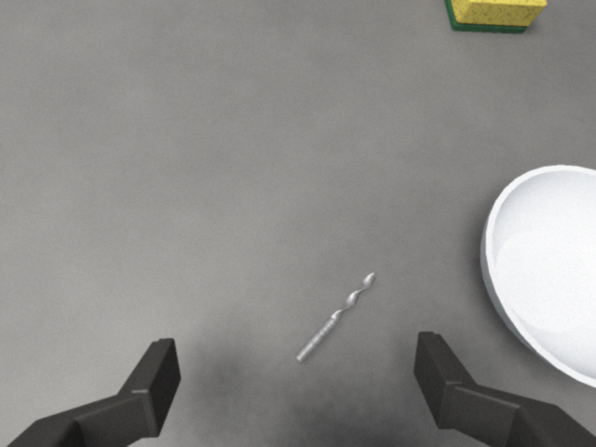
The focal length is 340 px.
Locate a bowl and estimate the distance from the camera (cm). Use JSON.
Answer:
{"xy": [547, 265], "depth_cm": 19.7}

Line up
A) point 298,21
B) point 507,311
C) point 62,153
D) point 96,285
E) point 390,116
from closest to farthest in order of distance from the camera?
point 507,311 < point 96,285 < point 62,153 < point 390,116 < point 298,21

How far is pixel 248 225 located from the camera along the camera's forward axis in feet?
0.63

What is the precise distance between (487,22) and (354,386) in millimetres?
266

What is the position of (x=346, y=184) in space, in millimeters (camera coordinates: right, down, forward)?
(29, -23, 207)

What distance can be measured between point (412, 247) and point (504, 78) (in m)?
0.15

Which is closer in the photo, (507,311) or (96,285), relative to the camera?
(507,311)

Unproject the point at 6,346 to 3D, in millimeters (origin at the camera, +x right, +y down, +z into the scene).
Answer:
(-137, 58, 162)

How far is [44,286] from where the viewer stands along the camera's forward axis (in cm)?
17.2

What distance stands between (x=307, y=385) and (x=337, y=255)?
68 millimetres

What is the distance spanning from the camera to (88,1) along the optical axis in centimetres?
23.6

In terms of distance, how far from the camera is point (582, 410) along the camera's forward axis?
176mm

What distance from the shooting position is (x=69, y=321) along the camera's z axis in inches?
6.61

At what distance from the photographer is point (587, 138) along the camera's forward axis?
9.31 inches

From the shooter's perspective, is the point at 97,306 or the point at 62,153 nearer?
the point at 97,306

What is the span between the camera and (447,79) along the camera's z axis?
24.3 cm

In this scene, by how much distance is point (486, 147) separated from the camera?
0.741 feet

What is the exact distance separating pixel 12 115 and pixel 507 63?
330 millimetres
